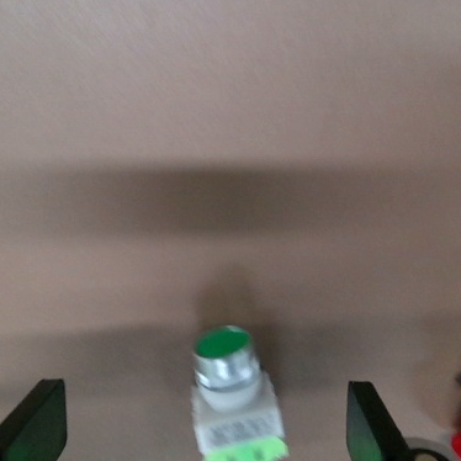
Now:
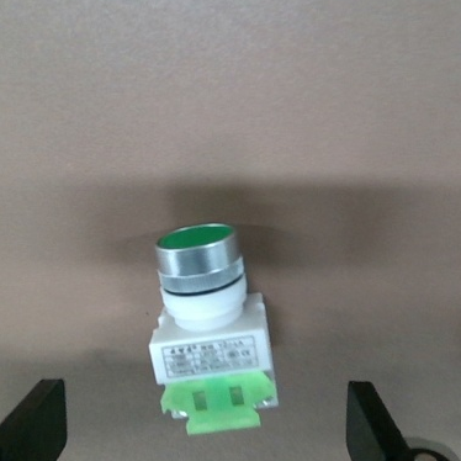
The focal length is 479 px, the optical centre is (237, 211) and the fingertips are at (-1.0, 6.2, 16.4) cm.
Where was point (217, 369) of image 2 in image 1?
[245, 438]
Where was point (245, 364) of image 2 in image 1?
[265, 432]
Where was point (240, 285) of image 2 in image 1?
[259, 378]
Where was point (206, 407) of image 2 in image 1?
out of view
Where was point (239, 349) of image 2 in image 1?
[260, 423]
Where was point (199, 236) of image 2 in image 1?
[225, 344]
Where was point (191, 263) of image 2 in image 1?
[222, 368]
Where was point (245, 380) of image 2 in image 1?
[265, 443]
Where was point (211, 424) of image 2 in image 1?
out of view
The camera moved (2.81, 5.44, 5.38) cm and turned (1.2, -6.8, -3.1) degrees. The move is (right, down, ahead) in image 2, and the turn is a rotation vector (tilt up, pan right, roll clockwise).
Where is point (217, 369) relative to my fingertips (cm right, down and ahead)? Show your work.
Match in image 1: (245, 438)
Lens distortion: small
Without the rotation = (245, 438) rotated by (-1.2, 6.8, 3.1) degrees = (290, 454)
Disparity in y = 454 - 369 = 85 px
Pixels from centre = 454 - 211 = 243 px
Depth = (focal length * move down - pixels from centre * move ahead) / disparity = (479 * 5.44 - 243 * 5.38) / 85 = (2605.76 - 1307.34) / 85 = 1298.42 / 85 = 15.3 cm
Right of the camera = (x - centre x) * depth / focal length = (217 - 237) * 15.3 / 479 = -0.6 cm
Down from the camera = (y - centre y) * depth / focal length = (369 - 211) * 15.3 / 479 = 5.0 cm
From the fingertips = (right, down, depth) - fingertips = (-0.6, 5.0, 15.3) - (-1.0, 6.2, 16.4) = (0.4, -1.2, -1.1) cm
Between the fingers? maybe
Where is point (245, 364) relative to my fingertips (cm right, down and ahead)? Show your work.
Match in image 1: (265, 432)
Lens distortion: small
Without the rotation = (265, 432) rotated by (-1.2, 6.8, 3.1) degrees = (311, 450)
Disparity in y = 450 - 364 = 86 px
Pixels from centre = 450 - 211 = 239 px
Depth = (focal length * move down - pixels from centre * move ahead) / disparity = (479 * 5.44 - 239 * 5.38) / 86 = (2605.76 - 1285.82) / 86 = 1319.94 / 86 = 15.3 cm
Right of the camera = (x - centre x) * depth / focal length = (245 - 237) * 15.3 / 479 = 0.3 cm
Down from the camera = (y - centre y) * depth / focal length = (364 - 211) * 15.3 / 479 = 4.9 cm
From the fingertips = (right, down, depth) - fingertips = (0.3, 4.9, 15.3) - (-1.0, 6.2, 16.4) = (1.3, -1.3, -1.1) cm
Between the fingers? maybe
